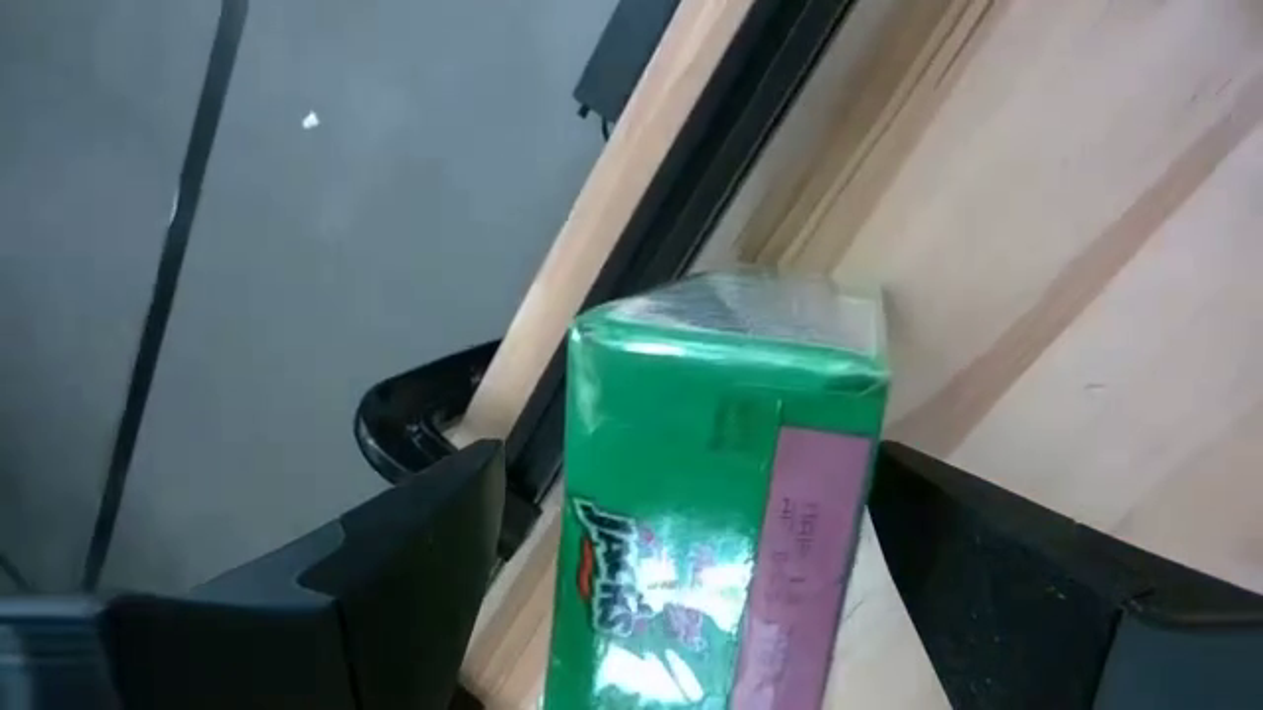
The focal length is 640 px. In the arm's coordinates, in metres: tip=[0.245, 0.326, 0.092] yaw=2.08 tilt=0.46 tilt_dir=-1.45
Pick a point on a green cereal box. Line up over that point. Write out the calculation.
Green cereal box: pixel (721, 501)
Going straight down, the gripper lands at: (695, 471)
Offset right in the picture: about 0.012 m
Offset up in the picture: about 0.006 m (as if seen from straight overhead; perspective puts the point's pixel below the landing spot)
Picture right, in the arm's axes = (cos(yaw), sin(yaw)) = (cos(2.08), sin(2.08)) = (-0.487, 0.873)
Picture up, in the arm's axes = (-sin(yaw), cos(yaw)) = (-0.873, -0.487)
Move = offset right * picture right + offset up * picture up = 0.012 * (-0.487, 0.873) + 0.006 * (-0.873, -0.487) = (-0.011, 0.008) m
Goal = tip + move = (0.245, 0.326) + (-0.011, 0.008) = (0.234, 0.334) m
Distance to move = sqrt((-0.011)^2 + 0.008^2) = 0.014 m
Already lined up (within 0.02 m)? 0.014 < 0.02, so yes
